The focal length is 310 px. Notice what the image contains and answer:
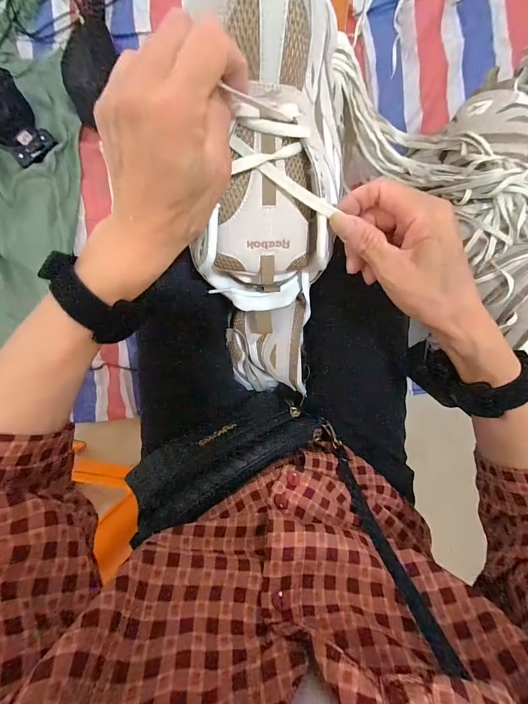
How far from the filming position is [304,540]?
0.242m

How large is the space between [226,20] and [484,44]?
0.899 m

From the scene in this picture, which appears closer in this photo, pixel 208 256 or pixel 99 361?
pixel 208 256

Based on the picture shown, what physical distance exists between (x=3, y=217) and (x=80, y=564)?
3.147 feet

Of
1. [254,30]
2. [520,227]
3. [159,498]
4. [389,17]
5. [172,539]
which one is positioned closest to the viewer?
[254,30]

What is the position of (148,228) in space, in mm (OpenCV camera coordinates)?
(-72, -77, 195)

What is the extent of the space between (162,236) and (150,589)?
23.4 cm

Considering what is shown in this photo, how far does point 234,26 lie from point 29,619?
1.202 ft

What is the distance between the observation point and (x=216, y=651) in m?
0.194

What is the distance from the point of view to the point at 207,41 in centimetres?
15.4

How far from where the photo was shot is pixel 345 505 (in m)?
0.305

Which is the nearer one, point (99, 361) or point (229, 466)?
point (229, 466)

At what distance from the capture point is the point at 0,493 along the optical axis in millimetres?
200

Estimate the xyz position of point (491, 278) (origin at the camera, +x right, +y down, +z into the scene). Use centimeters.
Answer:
(33.5, -10.8, 46.0)

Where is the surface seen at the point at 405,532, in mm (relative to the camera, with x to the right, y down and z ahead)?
(143, 182, 315)

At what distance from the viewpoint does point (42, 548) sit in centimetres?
19.4

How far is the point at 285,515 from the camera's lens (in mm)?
276

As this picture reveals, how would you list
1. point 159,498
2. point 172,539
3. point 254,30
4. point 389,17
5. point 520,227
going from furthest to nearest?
point 389,17 > point 520,227 > point 159,498 > point 172,539 > point 254,30

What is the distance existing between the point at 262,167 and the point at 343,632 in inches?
12.86

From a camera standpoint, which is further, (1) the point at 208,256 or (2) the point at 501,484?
(2) the point at 501,484

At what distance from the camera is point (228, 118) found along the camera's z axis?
0.182m

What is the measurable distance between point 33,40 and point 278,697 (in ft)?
4.301

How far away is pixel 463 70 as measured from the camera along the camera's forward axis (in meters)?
0.728
